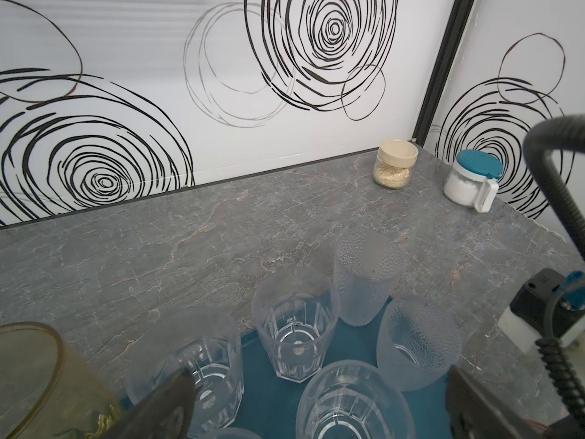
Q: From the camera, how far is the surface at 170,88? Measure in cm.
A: The surface at 170,88 sits about 48.5 cm away.
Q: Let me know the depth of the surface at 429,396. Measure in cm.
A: 26.6 cm from the camera.
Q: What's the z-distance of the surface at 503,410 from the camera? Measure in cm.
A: Approximately 6.4 cm.
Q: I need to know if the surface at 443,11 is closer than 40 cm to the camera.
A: no
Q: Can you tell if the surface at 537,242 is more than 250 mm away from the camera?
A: yes
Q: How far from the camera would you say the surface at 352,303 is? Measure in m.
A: 0.298 m or so.
